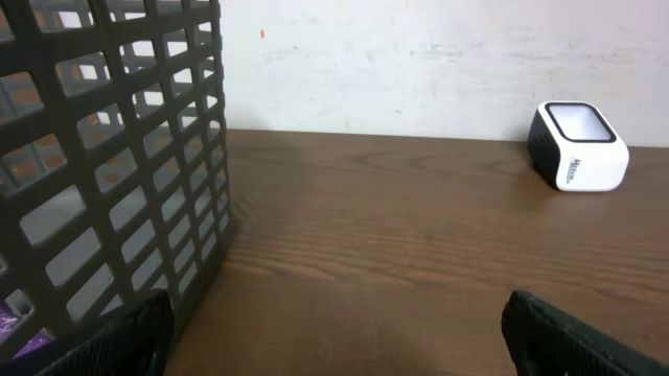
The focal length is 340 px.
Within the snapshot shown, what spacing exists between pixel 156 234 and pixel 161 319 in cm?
13.2

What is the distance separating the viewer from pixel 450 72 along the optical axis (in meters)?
0.535

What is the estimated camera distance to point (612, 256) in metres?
0.344

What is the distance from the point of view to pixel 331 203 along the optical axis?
0.428 meters

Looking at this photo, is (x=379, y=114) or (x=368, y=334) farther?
(x=379, y=114)

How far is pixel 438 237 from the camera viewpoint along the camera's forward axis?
0.370m

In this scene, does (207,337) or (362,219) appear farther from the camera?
(362,219)

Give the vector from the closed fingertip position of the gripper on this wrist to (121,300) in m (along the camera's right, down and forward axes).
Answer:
(-0.115, 0.026, 0.086)

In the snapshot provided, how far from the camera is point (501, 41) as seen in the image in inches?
19.83

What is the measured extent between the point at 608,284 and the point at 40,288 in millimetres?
415

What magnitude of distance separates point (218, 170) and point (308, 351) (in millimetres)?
166

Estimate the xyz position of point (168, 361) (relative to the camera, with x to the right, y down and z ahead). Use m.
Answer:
(-0.127, 0.131, 0.255)

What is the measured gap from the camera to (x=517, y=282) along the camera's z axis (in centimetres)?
31.7

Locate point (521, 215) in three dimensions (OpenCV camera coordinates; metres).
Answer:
(0.219, 0.032, 0.401)

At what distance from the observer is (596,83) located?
1.711 feet

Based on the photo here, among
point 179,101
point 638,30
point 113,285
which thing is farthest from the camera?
point 638,30

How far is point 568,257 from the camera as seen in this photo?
13.49 inches

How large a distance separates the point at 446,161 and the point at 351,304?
30.2 centimetres

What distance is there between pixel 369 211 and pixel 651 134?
516mm

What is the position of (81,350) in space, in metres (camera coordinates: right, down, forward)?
(-0.048, 0.030, 0.063)

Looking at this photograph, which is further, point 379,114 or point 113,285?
point 379,114

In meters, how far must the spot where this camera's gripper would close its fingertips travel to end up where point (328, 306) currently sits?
0.213

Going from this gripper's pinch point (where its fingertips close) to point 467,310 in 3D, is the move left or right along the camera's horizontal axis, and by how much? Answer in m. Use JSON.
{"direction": "right", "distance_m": 0.114}

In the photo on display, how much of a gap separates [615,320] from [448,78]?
1.276ft

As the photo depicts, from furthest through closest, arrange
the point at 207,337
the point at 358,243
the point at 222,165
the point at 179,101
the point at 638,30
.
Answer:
the point at 638,30
the point at 358,243
the point at 222,165
the point at 207,337
the point at 179,101

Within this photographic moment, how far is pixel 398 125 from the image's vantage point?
589 mm

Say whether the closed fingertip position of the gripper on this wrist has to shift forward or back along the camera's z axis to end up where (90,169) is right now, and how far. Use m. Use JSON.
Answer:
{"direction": "forward", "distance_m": 0.050}
